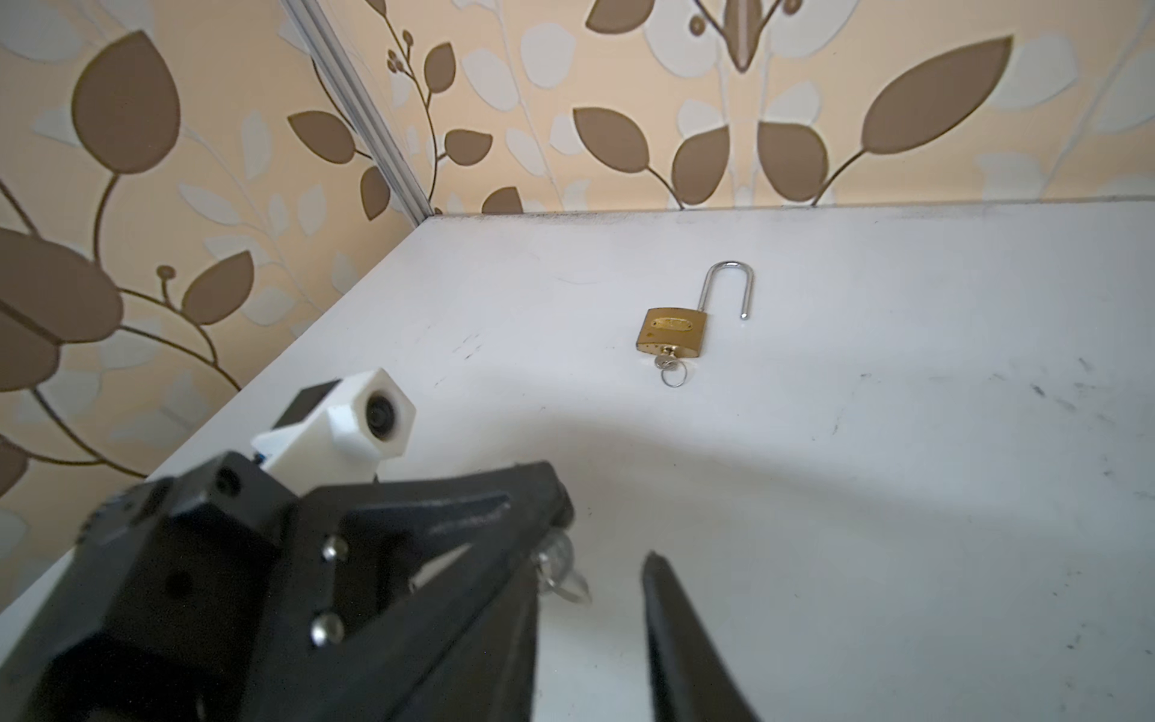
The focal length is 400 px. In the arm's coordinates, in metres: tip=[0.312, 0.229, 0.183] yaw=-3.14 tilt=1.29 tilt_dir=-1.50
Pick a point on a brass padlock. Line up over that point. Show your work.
Brass padlock: at (671, 334)
Going straight down, the gripper lands at: (672, 706)
Gap right in the picture ≈ 0.039 m
Gap up in the picture ≈ 0.240 m
Picture right, in the arm's axes = (cos(yaw), sin(yaw)) = (cos(-3.14), sin(-3.14)) = (-1.000, -0.002)
Picture up, in the arm's axes = (-sin(yaw), cos(yaw)) = (0.002, -1.000)
Move = gap right × picture right + gap up × picture up = 0.039 × (-1.000, -0.002) + 0.240 × (0.002, -1.000) = (-0.039, -0.240) m
Target = tip + move = (0.312, 0.229) + (-0.039, -0.240) = (0.273, -0.011) m
Length of the move = √((-0.039)² + (-0.240)²) = 0.243 m
Lined up to begin with (within 0.02 m)? 0.243 ≥ 0.02, so no
